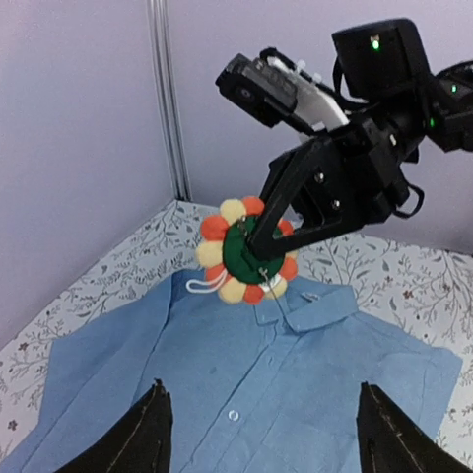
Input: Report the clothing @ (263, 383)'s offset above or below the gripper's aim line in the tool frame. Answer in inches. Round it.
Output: down 10 in
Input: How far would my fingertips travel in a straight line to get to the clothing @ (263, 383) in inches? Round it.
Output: 12 in
